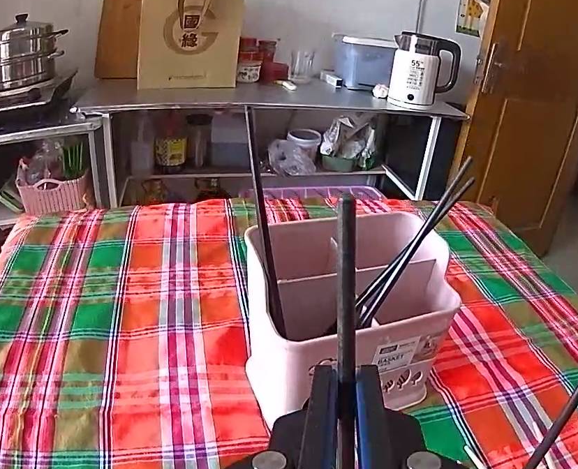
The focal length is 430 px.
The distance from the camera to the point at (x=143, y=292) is 45 centimeters.
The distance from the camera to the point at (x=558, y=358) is 39 centimeters.
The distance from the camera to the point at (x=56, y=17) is 123 centimeters.
